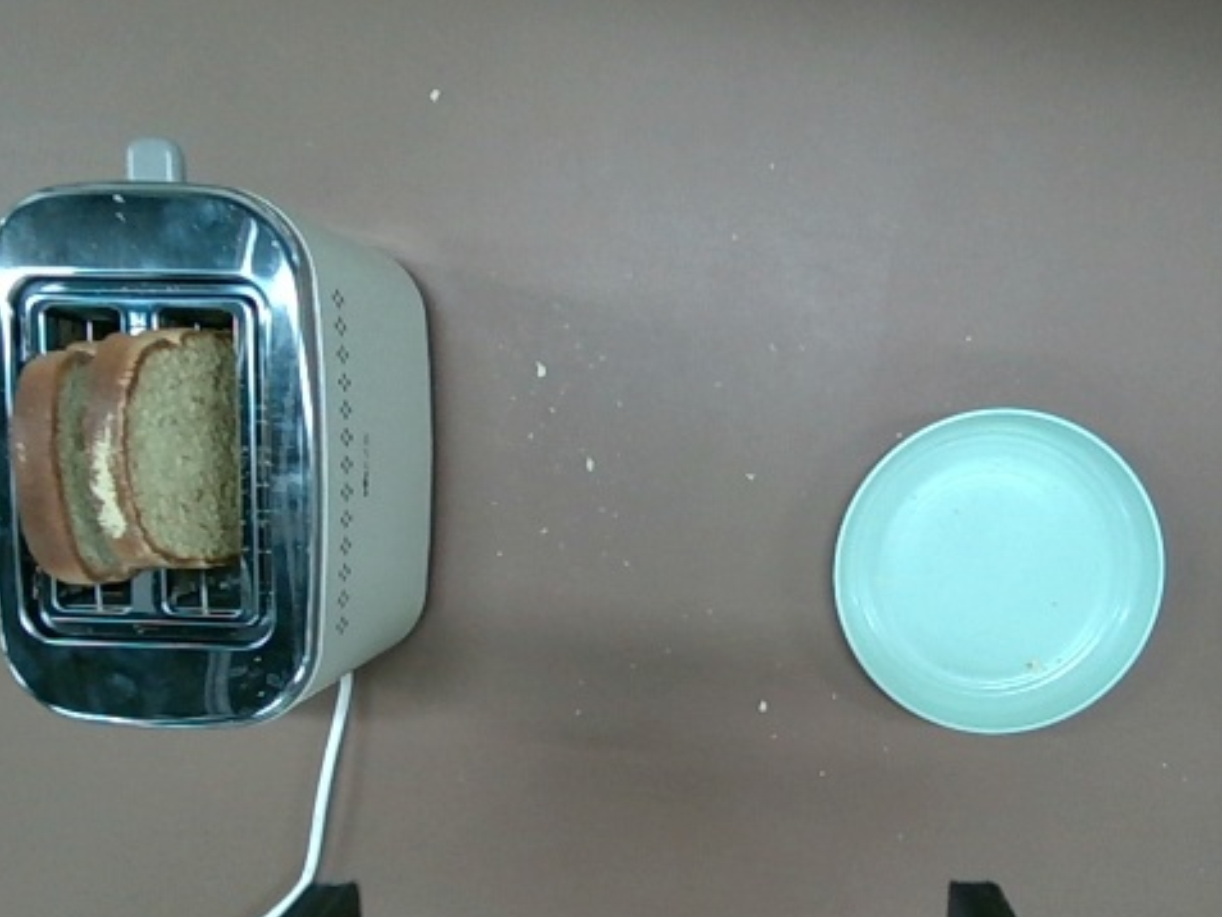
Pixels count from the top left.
<question>In this image, is the plate near [1000, 541] narrower than 40 cm?</question>
<answer>yes</answer>
<question>ok so the slice near [162, 413] and the plate near [1000, 541], which one is further away from the camera in this shot</question>
<answer>plate</answer>
<question>What's the camera depth reading for the toaster? (Unit: centimetres)</question>
<answer>45.5</answer>
